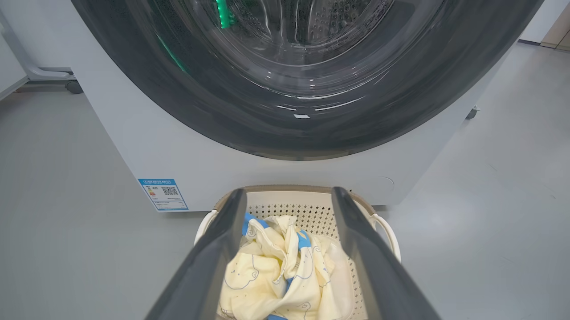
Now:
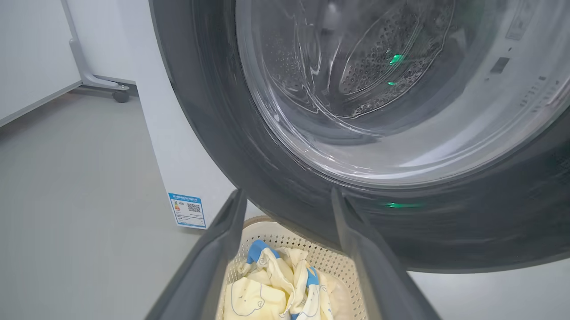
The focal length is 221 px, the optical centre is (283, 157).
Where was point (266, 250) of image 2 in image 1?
[252, 221]
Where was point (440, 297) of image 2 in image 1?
[431, 239]
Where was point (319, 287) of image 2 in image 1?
[312, 249]
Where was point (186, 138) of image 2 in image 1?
[140, 114]
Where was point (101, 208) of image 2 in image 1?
[73, 208]
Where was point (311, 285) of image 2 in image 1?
[302, 248]
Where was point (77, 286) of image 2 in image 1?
[61, 290]
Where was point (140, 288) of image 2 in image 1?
[129, 281]
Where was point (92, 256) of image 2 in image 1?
[72, 258]
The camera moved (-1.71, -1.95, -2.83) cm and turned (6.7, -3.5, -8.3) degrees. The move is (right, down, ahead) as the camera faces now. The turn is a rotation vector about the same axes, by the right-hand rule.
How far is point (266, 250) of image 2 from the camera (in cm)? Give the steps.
Same point in image 1: (252, 221)
Lens distortion: small
Without the rotation = (252, 221) rotated by (-6.7, 3.5, 8.3) degrees = (254, 245)
Shift in x = 254 - 266 = -12 px
Pixels from centre = 254 - 283 = -29 px
Depth = (focal length * move right - pixels from centre * move ahead) / shift = (221 * (-1.71) - (-29) * (-2.83)) / (-12) = (-377.91 - 82.07) / (-12) = -459.98 / (-12) = 38.3 cm
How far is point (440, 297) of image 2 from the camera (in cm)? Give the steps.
Same point in image 1: (431, 239)
Lens distortion: too large to triangulate
Depth by eye: about 46.7 cm
